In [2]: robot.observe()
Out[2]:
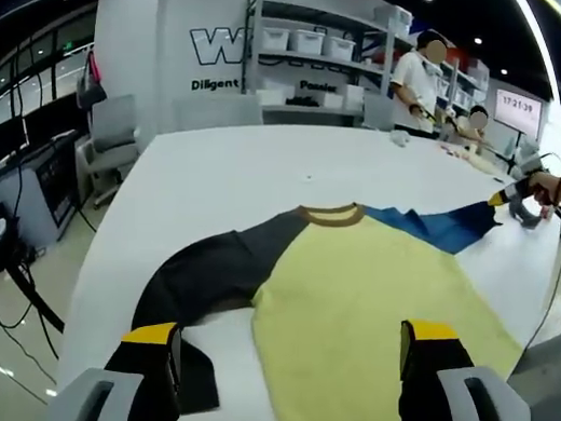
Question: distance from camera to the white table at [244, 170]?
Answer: 580 mm

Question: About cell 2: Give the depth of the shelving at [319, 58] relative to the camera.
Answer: 1879 mm

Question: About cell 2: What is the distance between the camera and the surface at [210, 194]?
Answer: 469 mm

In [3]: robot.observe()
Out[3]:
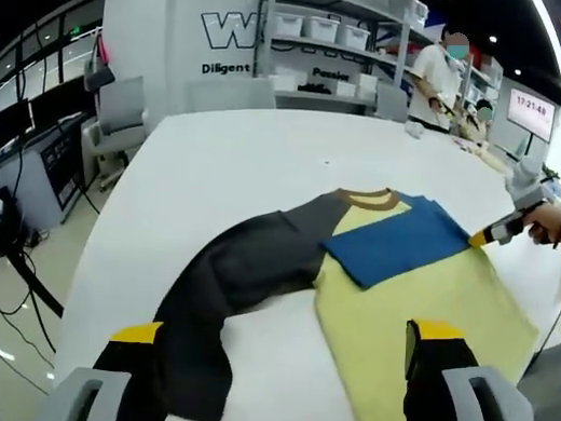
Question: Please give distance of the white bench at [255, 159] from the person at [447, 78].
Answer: 1580 mm

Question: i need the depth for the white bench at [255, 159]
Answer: 518 mm

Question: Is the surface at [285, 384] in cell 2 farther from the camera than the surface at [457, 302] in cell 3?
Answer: nope

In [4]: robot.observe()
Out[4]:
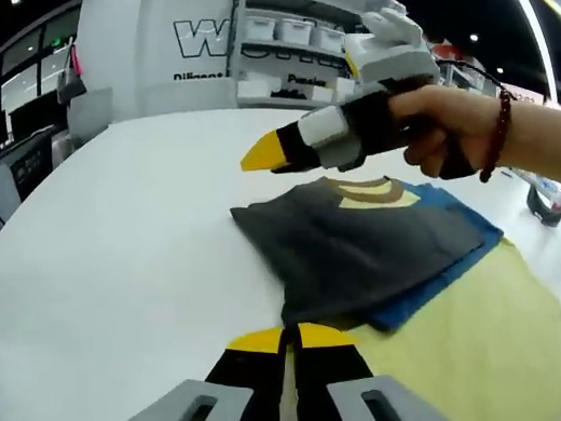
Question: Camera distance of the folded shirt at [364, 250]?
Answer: 182 mm

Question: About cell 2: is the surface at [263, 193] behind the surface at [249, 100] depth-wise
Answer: nope

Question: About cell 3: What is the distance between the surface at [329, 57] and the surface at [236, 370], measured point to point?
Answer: 3113 mm

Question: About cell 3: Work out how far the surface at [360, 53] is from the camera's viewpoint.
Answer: 1818 mm

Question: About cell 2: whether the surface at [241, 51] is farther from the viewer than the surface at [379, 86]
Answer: nope

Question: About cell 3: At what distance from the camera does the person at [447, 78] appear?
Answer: 1083 mm

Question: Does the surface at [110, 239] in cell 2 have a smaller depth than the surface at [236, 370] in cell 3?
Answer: nope

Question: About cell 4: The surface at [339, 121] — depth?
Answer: 129 mm

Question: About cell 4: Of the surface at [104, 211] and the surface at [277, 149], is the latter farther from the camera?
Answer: nope

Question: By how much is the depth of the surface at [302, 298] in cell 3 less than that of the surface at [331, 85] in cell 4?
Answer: 1995 mm

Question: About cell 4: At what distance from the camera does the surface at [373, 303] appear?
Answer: 136 mm

